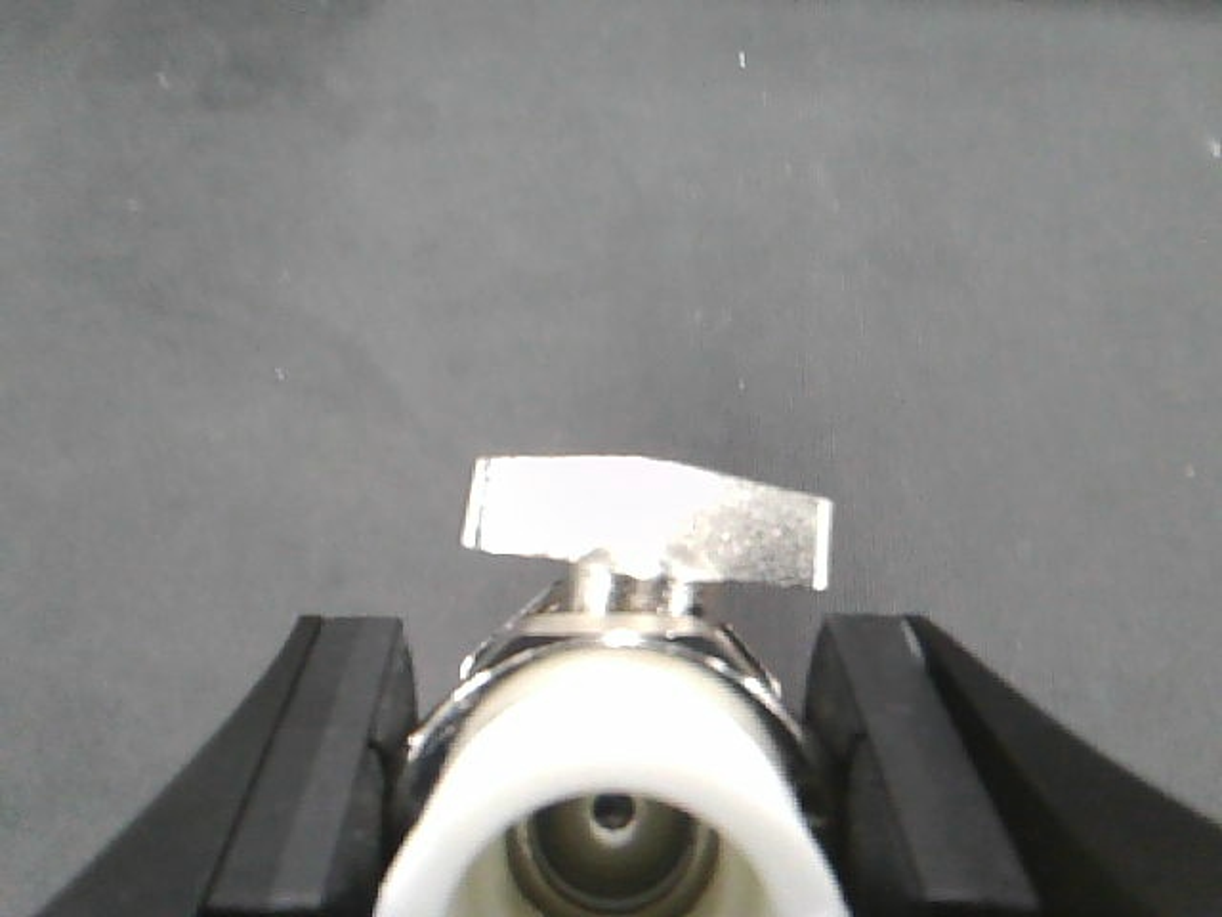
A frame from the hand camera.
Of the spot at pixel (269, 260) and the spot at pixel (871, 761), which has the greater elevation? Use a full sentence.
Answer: The one that's higher is the spot at pixel (871, 761).
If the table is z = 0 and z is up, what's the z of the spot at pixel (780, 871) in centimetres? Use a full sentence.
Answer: Measured up from the table, the spot at pixel (780, 871) is at 35.3cm.
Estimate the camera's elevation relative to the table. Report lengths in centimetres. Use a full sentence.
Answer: The lens's height over the table is 44.7cm.
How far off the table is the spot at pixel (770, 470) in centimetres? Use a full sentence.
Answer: Relative to the table, the height of the spot at pixel (770, 470) is 0.0cm.
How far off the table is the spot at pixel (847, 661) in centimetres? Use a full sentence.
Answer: Relative to the table, the height of the spot at pixel (847, 661) is 34.5cm.
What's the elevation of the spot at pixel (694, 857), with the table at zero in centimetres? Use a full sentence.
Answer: Measured up from the table, the spot at pixel (694, 857) is at 32.6cm.
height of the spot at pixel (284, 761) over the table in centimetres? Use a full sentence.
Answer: The spot at pixel (284, 761) is 35.3cm above the table.
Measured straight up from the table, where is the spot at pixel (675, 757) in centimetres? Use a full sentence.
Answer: Measured up from the table, the spot at pixel (675, 757) is at 35.7cm.
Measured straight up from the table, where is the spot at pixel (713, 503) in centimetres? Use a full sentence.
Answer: Measured up from the table, the spot at pixel (713, 503) is at 32.1cm.
